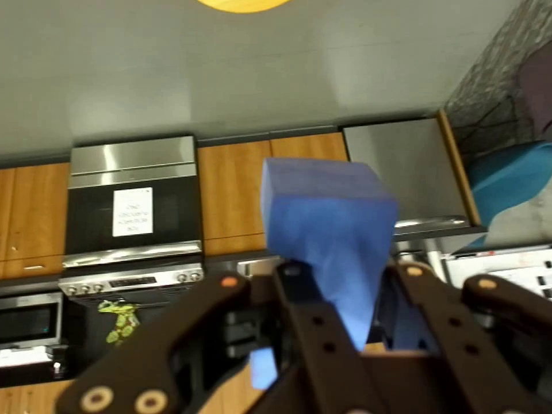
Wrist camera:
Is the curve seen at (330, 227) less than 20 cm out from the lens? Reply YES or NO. YES
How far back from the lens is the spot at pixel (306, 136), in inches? 101.3 in
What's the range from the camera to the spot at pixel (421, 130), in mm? 2514 mm
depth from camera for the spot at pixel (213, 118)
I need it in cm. 235.3 cm
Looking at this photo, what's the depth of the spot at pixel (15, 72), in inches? 71.7 in
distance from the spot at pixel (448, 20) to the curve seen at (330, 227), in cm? 203.6 cm
